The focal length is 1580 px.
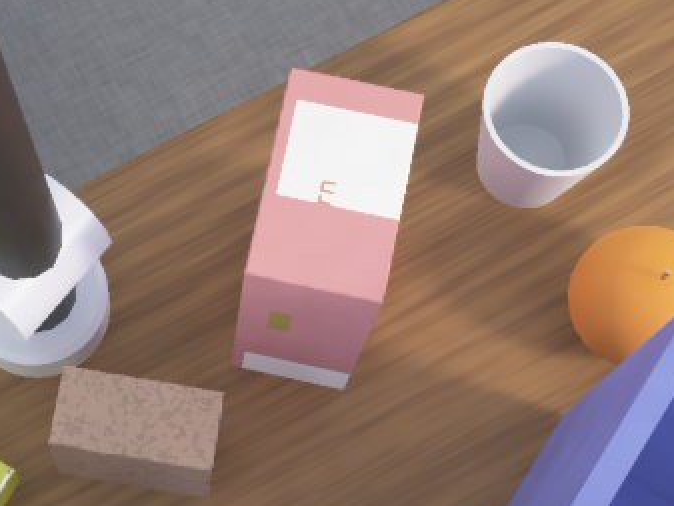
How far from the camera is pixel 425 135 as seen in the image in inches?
34.72

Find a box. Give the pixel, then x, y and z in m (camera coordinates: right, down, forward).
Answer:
[325, 227], at (-0.005, -0.011, 0.686)

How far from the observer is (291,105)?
70.2cm

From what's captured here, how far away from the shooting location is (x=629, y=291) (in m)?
0.796

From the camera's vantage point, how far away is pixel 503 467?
828 mm

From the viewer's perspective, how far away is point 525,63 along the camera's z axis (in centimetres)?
82.7

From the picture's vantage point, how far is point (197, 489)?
0.784 m

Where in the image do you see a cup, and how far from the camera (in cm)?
(549,123), 87.9 cm
